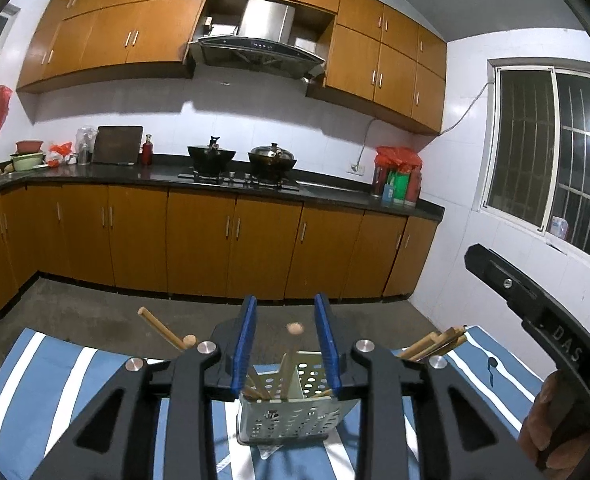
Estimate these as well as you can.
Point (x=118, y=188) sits 106 centimeters from the camera.
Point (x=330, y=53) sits 127 centimeters from the camera.
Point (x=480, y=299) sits 130 centimeters from the camera.
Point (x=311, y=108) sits 173 centimeters from the camera.
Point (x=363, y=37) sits 126 centimeters from the camera.
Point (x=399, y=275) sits 182 centimeters from the camera.
